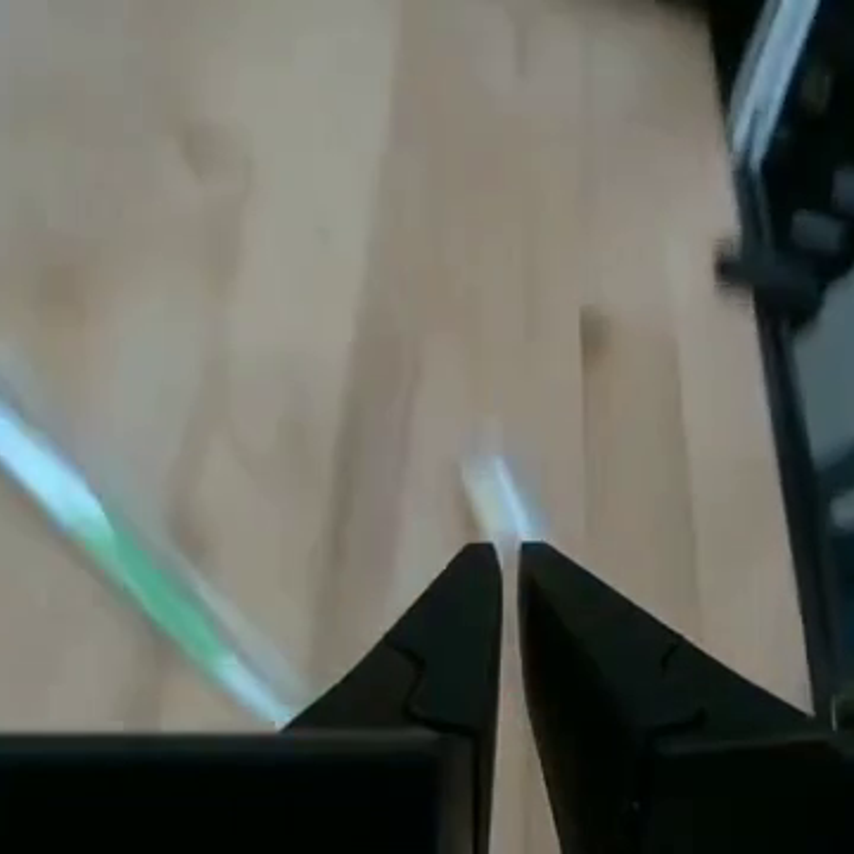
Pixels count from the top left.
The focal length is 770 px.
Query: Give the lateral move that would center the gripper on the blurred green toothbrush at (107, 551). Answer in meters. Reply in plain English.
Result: 0.106 meters left, roughly.
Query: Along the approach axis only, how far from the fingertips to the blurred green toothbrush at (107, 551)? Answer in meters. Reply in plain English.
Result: Approximately 0.104 meters.
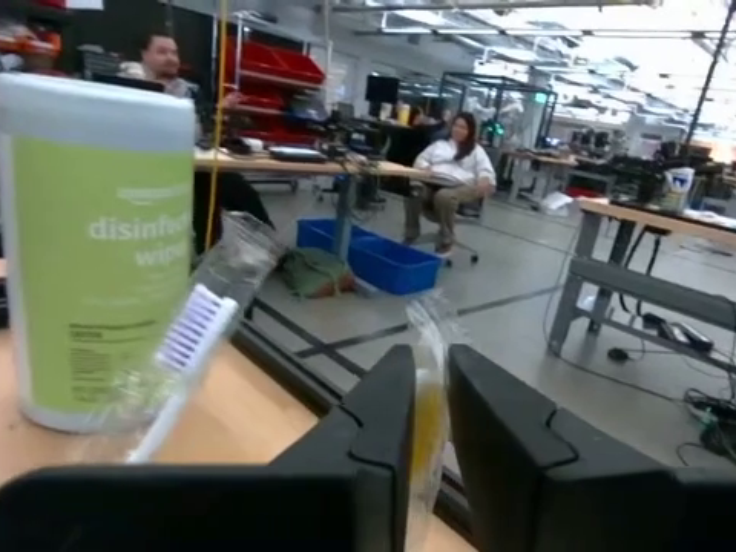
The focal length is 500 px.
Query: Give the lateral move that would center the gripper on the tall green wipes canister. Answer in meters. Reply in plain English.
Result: 0.172 meters left, roughly.
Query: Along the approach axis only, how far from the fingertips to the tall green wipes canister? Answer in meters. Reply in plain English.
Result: Approximately 0.171 meters.
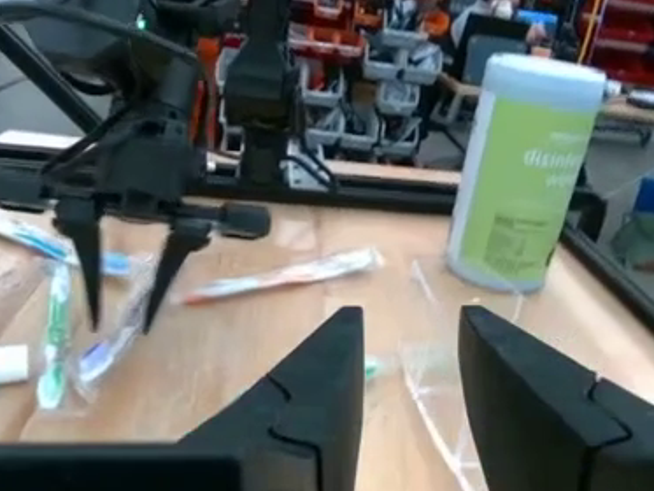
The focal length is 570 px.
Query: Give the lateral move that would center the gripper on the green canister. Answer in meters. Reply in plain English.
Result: 0.140 meters right, roughly.
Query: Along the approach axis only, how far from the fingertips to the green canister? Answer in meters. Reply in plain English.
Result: Approximately 0.397 meters.
